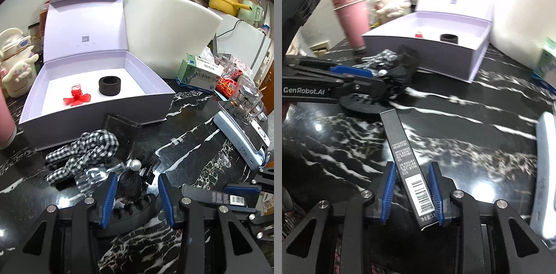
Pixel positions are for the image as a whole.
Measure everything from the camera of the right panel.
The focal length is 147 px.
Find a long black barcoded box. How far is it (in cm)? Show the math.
Location: (408, 160)
Edges: (398, 171), (418, 164)
Size in the image = sqrt((418 - 398)**2 + (171 - 164)**2) = 21 px
Real size ~ 1.7 cm
Distance = focal length * real size / size in the image = 147 * 1.7 / 21 = 11.9 cm
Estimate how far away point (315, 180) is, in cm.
14.1
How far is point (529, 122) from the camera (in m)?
0.156
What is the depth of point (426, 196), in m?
0.100
